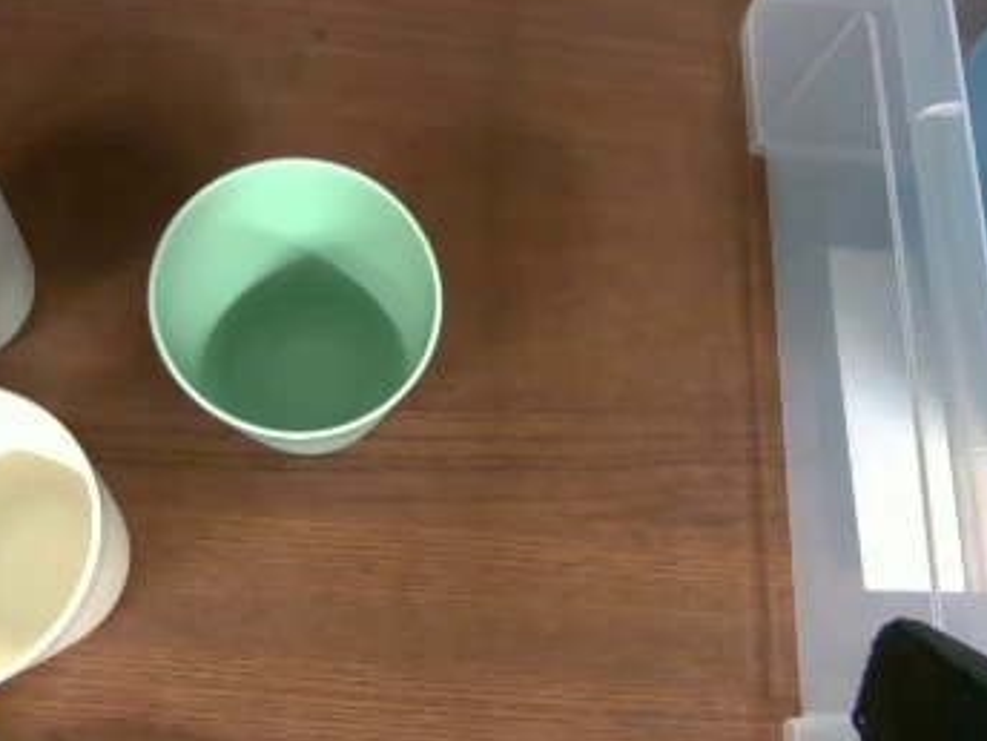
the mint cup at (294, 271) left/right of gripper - left
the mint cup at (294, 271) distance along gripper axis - 22.4cm
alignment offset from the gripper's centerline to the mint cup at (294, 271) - 4.5cm left; 4.3cm down
